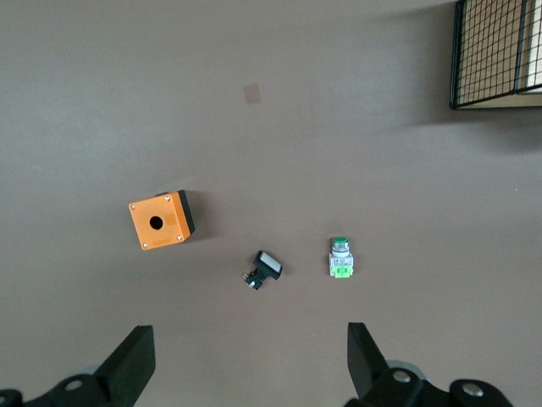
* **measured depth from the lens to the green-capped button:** 54.1 centimetres
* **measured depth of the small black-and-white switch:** 54.7 centimetres
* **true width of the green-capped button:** 4.0 centimetres
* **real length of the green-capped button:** 6.9 centimetres
